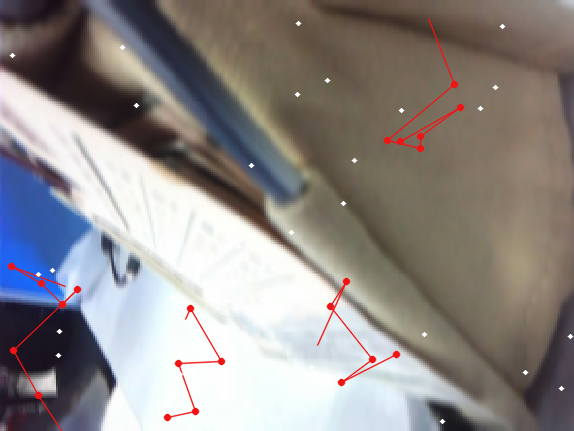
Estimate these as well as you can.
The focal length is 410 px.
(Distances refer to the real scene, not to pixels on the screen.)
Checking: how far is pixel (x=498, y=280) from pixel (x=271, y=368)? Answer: about 0.159 meters
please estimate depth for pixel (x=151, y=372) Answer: about 0.327 meters
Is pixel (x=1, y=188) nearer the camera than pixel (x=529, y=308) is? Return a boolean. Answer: false
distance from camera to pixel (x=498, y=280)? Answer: about 0.084 meters
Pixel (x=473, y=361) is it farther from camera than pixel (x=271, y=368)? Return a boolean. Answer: false
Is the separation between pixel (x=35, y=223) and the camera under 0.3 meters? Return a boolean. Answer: false
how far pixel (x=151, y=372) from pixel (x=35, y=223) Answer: about 0.293 meters
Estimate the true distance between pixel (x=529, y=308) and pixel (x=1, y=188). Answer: about 0.556 meters
